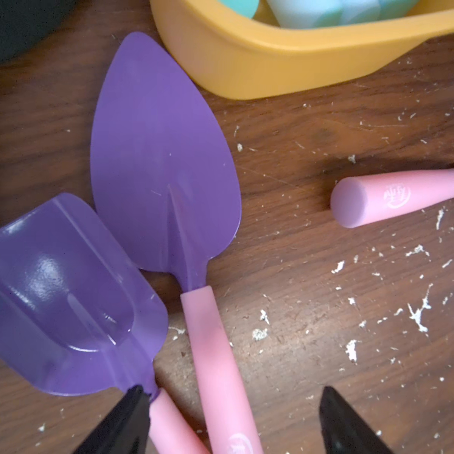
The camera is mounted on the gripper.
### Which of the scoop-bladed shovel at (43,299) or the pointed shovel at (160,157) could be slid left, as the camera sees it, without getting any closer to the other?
the scoop-bladed shovel

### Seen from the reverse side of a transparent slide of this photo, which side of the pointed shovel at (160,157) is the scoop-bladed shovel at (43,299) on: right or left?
right

